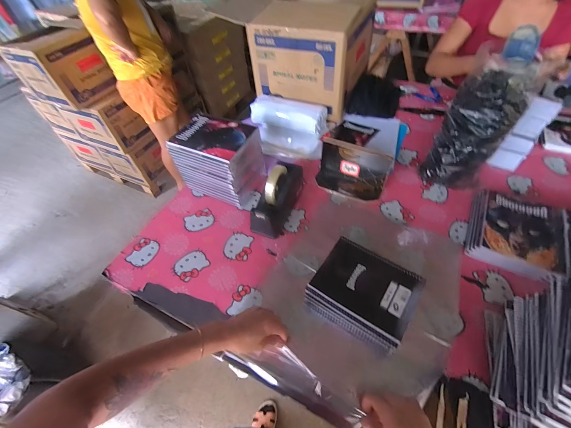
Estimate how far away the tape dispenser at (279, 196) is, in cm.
71.0
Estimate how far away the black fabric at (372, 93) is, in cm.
104.4
